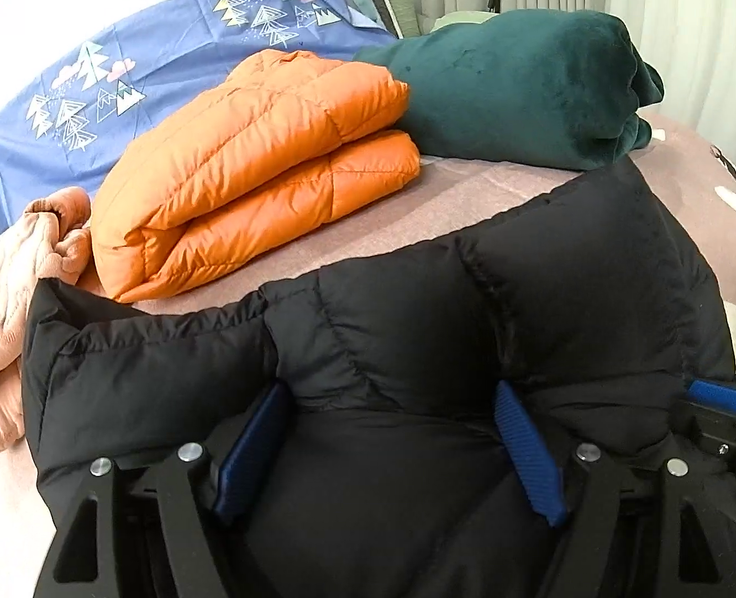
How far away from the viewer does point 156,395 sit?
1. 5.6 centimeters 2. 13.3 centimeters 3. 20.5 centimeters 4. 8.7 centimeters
4. 8.7 centimeters
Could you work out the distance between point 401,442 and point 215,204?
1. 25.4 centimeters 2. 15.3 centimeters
2. 15.3 centimeters
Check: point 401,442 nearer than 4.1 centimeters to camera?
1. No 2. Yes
1. No
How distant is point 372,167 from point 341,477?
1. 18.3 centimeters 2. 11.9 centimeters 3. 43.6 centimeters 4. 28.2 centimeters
1. 18.3 centimeters
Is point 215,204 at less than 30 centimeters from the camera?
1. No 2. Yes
2. Yes
